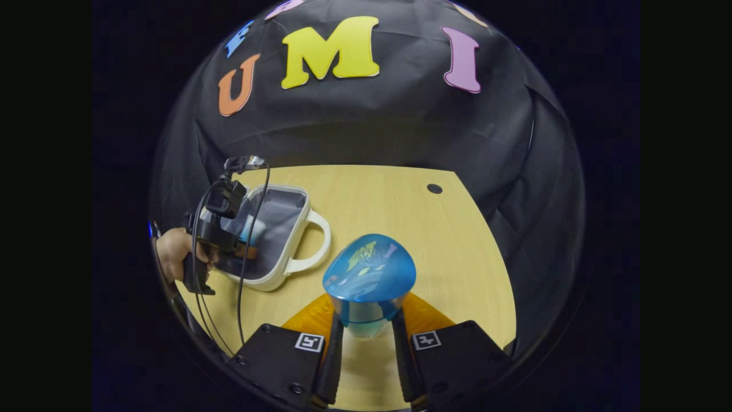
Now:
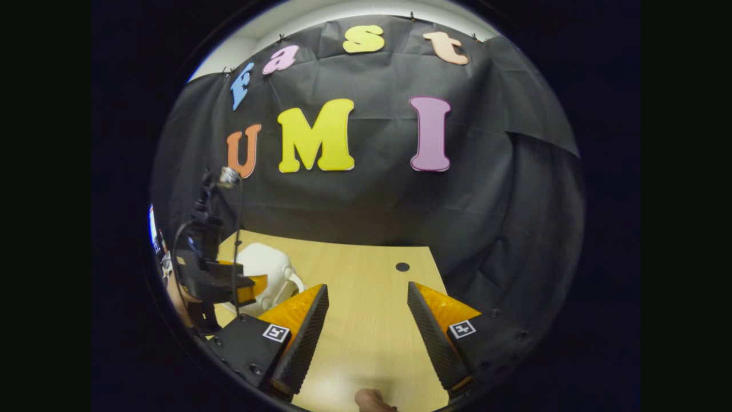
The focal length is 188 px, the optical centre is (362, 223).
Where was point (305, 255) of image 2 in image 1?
[315, 182]
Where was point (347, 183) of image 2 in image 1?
[371, 91]
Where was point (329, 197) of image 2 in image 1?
[346, 109]
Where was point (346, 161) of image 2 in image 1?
[369, 67]
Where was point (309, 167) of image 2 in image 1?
[321, 76]
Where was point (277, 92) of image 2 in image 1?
[282, 24]
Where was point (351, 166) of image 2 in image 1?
[375, 72]
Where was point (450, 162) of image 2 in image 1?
[480, 87]
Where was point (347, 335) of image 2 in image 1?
hidden
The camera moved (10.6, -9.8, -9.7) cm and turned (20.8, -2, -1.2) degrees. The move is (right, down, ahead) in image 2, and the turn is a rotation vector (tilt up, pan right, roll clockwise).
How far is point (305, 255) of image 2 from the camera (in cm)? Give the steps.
Match in image 1: (315, 182)
Lens distortion: too large to triangulate
Depth ≈ 76.1 cm
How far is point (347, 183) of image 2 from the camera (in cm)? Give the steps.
Match in image 1: (371, 91)
Lens distortion: too large to triangulate
Depth ≈ 70.8 cm
